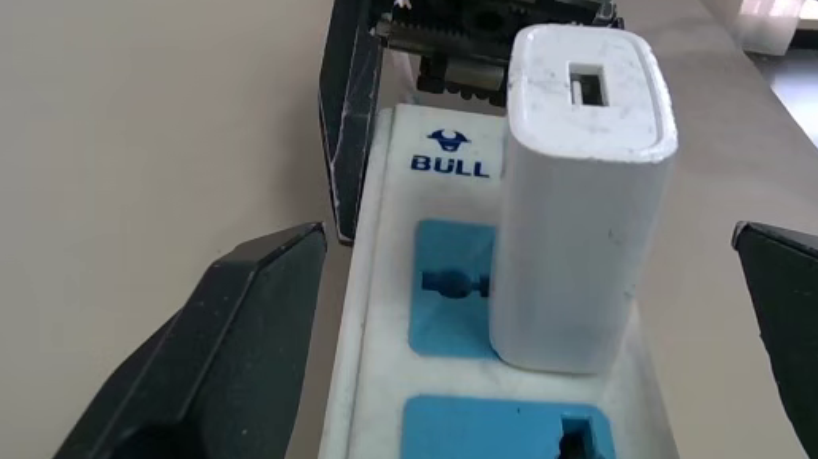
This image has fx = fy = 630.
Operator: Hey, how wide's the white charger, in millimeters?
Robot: 22 millimeters
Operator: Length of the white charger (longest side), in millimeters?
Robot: 59 millimeters
